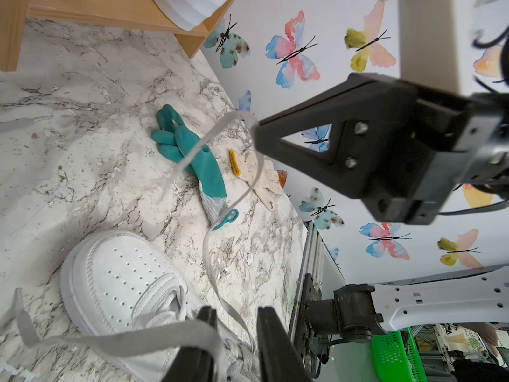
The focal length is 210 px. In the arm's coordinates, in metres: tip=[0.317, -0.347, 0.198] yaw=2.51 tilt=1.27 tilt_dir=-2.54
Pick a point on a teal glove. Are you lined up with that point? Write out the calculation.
Teal glove: pixel (177, 139)
Spot straight below the gripper: (91, 344)
Gap right in the image ≈ 0.015 m
Gap up in the image ≈ 0.243 m
Image right, in the arm's axes = (cos(yaw), sin(yaw)) = (cos(2.51), sin(2.51)) = (-0.807, 0.590)
Image up, in the arm's axes = (-sin(yaw), cos(yaw)) = (-0.590, -0.807)
Move = gap right × image right + gap up × image up = 0.015 × (-0.807, 0.590) + 0.243 × (-0.590, -0.807) = (-0.155, -0.187) m
New position = tip + move = (0.317, -0.347) + (-0.155, -0.187) = (0.162, -0.534) m
Distance to move = √((-0.155)² + (-0.187)²) = 0.243 m
Lined up (within 0.02 m)? 0.243 ≥ 0.02, so no
